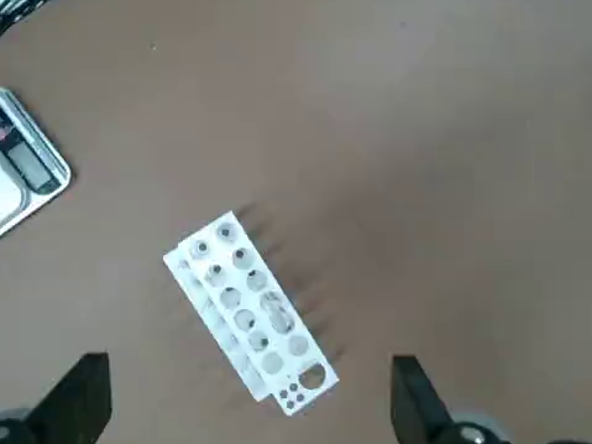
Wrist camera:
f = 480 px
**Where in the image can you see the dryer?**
I'd need a view that shows the dryer, and this one doesn't.

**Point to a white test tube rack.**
x=251, y=312

